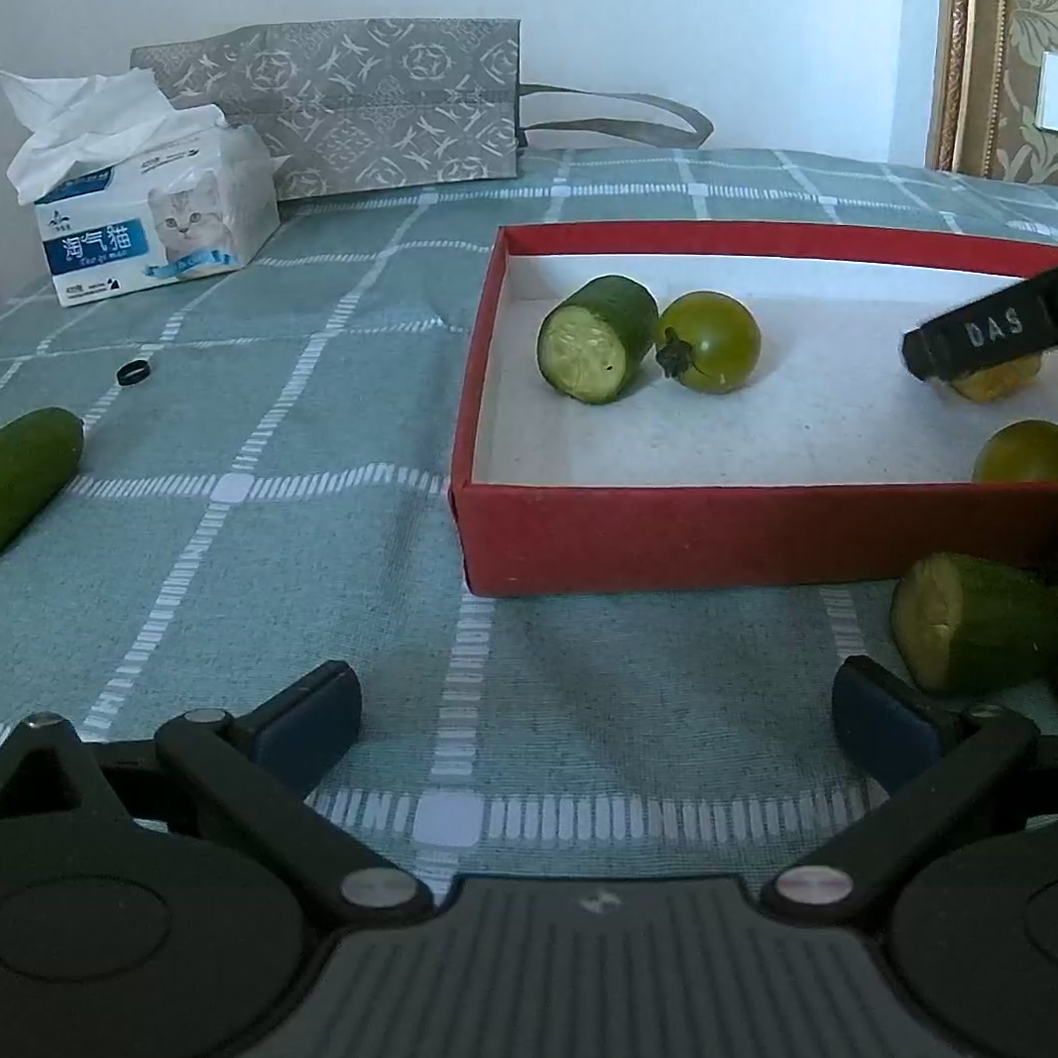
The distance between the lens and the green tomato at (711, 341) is 9.2 inches.
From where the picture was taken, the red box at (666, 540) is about 6.6 inches away.
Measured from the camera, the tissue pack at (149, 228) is 13.4 inches away.
